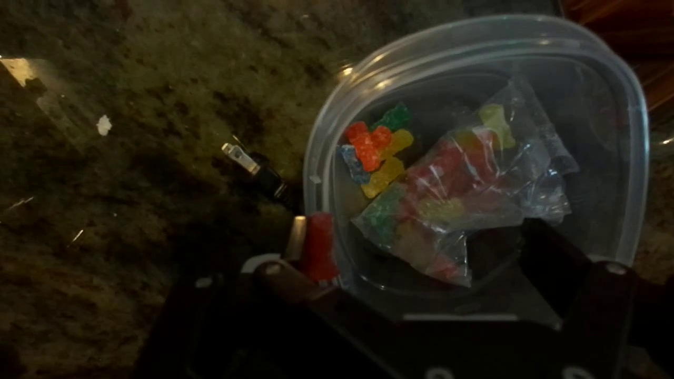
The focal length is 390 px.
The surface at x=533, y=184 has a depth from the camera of 8.2 in.
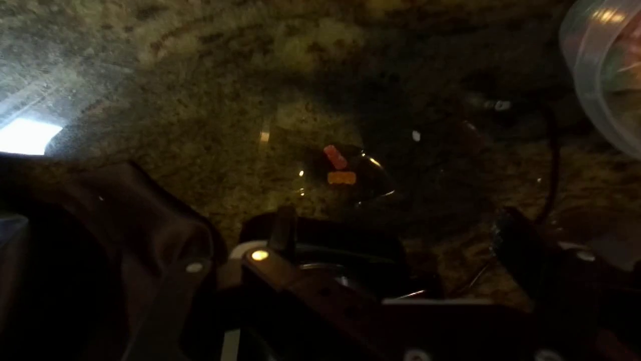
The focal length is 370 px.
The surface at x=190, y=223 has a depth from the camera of 15.4 in.
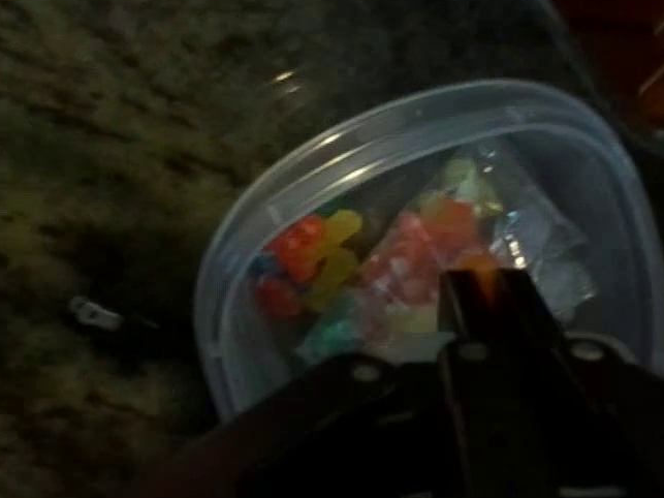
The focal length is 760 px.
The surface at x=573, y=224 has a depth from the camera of 11.1 in.
